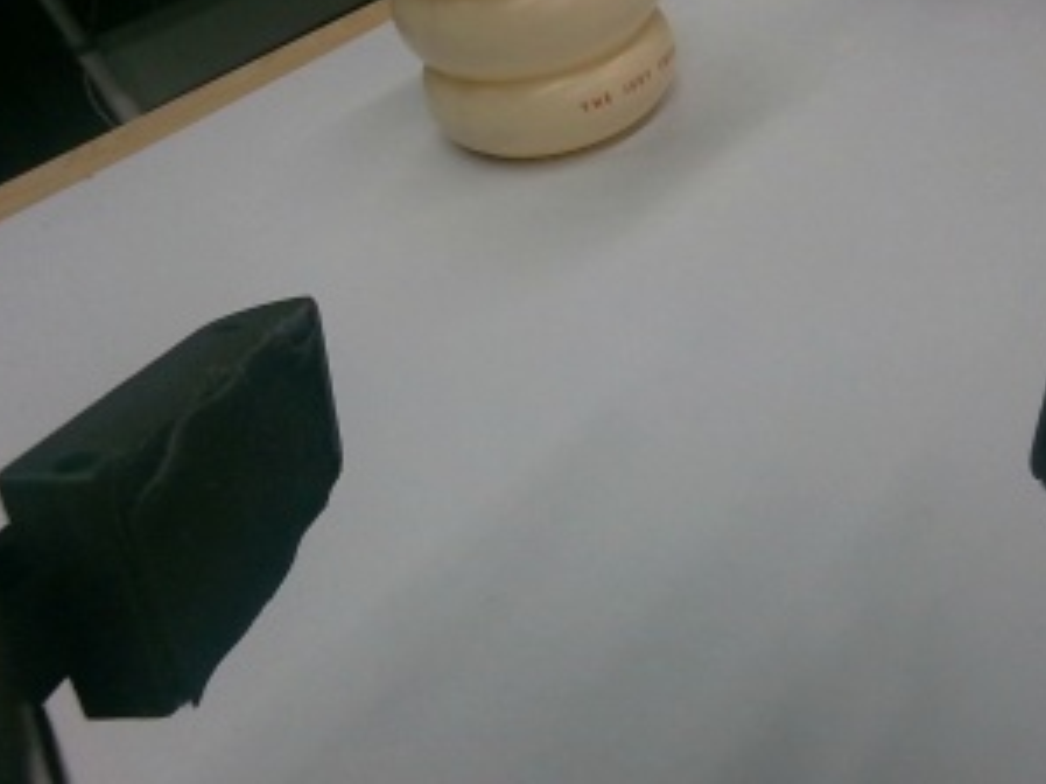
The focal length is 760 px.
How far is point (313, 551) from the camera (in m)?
0.184
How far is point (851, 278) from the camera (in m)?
0.221
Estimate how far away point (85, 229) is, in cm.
31.9
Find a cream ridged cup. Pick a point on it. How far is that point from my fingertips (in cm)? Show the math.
Where the fingertips would meet: at (700, 378), depth ≈ 11.2 cm
Cream ridged cup: at (540, 50), depth ≈ 25.7 cm
Ahead = object depth − fingertip depth = 25.7 − 11.2 = 14.5 cm
Right of the fingertips ≈ -4.1 cm
Down from the fingertips ≈ -10.8 cm
Straight-line distance = √(ahead² + right² + down²) = √(14.5² + (-4.1)² + (-10.8)²) = 18.5 cm
